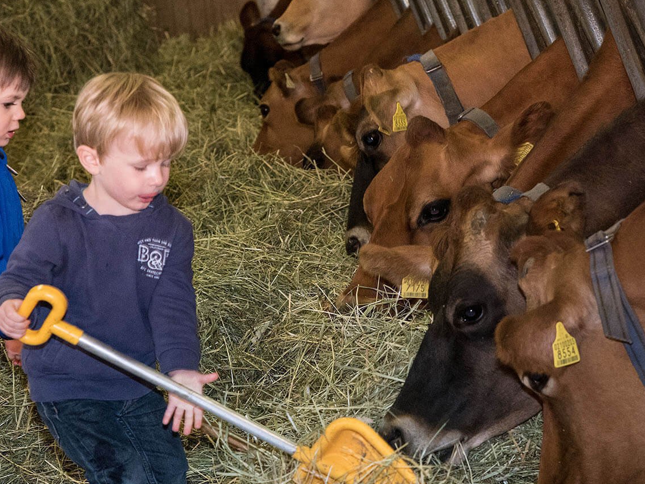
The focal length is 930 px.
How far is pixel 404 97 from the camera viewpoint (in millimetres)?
5196

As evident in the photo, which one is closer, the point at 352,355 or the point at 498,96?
the point at 352,355

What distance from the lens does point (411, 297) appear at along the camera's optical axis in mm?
3648

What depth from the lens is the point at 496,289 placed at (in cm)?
307

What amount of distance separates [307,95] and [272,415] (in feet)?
14.3

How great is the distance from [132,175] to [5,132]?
0.79m

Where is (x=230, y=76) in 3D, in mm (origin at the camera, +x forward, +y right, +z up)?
(8831, -858, 1549)

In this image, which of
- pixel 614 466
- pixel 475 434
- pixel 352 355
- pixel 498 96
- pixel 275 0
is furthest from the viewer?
pixel 275 0

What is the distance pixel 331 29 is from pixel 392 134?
140 inches

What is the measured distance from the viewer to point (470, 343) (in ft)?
10.2

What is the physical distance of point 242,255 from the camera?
16.4 feet

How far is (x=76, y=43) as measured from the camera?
8736mm

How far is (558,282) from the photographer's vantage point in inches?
103

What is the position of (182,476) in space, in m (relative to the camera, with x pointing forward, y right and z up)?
(2.96, -0.44, -0.73)

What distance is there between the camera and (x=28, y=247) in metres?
2.74

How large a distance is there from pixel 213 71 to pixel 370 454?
6.63 meters

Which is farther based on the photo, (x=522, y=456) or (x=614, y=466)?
(x=522, y=456)

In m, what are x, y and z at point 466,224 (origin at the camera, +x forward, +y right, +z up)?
(3.18, 0.49, 0.06)

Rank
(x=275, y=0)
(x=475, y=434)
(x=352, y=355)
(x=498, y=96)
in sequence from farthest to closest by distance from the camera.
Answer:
(x=275, y=0), (x=498, y=96), (x=352, y=355), (x=475, y=434)

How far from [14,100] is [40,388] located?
3.37 ft

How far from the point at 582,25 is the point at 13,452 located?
3375mm

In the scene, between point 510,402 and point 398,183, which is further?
point 398,183

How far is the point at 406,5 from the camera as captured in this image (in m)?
7.40
